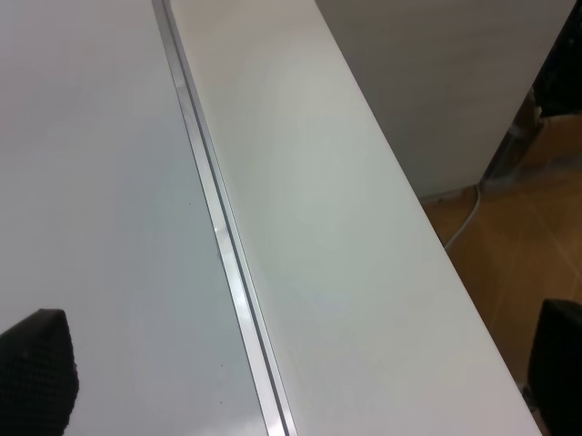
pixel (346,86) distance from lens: 53 centimeters.
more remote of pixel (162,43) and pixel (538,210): Pixel (538,210).
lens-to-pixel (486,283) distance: 121 centimeters.
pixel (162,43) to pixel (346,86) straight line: 19 centimeters.
